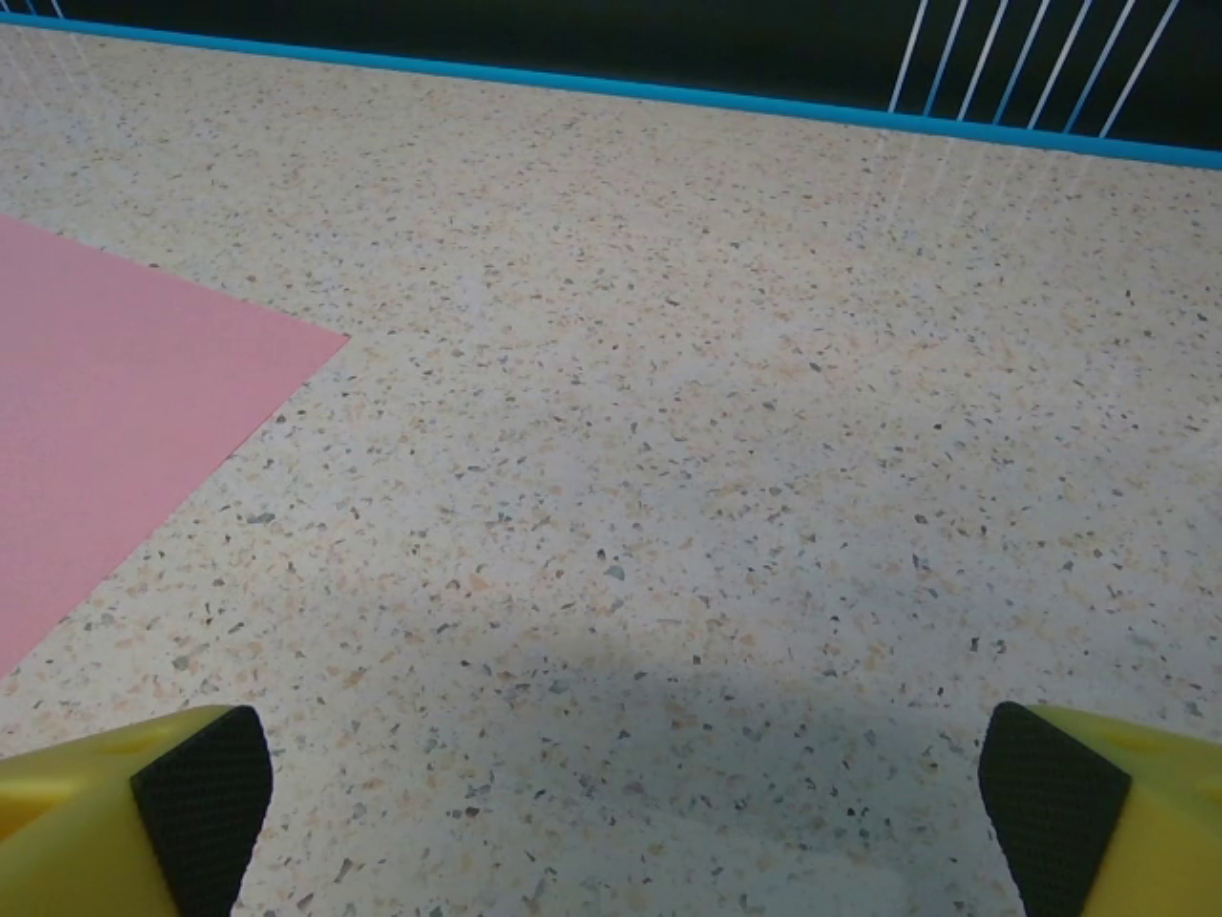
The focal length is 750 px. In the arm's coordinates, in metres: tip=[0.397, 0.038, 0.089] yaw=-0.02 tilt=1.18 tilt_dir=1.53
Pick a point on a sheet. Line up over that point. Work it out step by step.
Sheet: pixel (115, 421)
Spot straight below the gripper: (608, 890)
Error right in the picture ≈ -0.156 m
Error up in the picture ≈ 0.130 m
Picture right, in the arm's axes = (cos(yaw), sin(yaw)) = (cos(-0.02), sin(-0.02)) = (1.000, -0.020)
Picture up, in the arm's axes = (-sin(yaw), cos(yaw)) = (0.020, 1.000)
Move = error right × picture right + error up × picture up = -0.156 × (1.000, -0.020) + 0.130 × (0.020, 1.000) = (-0.153, 0.133) m
New position = tip + move = (0.397, 0.038) + (-0.153, 0.133) = (0.244, 0.171) m
Length of the move = √((-0.153)² + 0.133²) = 0.203 m
Lined up already (within 0.02 m)? 0.203 ≥ 0.02, so no
